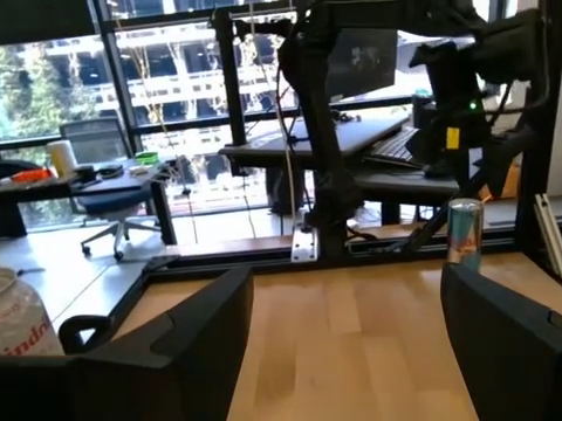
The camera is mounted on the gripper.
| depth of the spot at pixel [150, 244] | 328.3 cm |
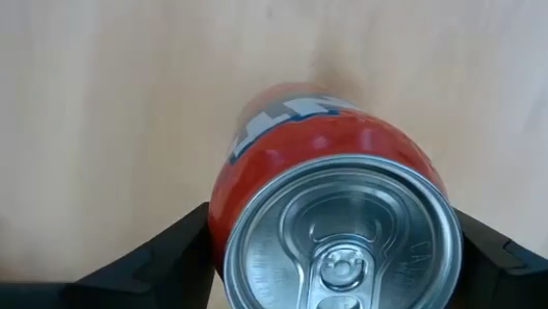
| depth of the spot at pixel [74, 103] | 21.7 cm |
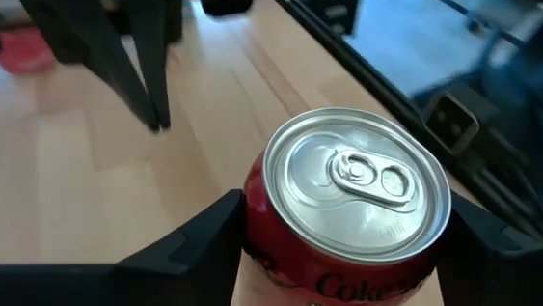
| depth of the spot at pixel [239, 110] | 33.1 cm |
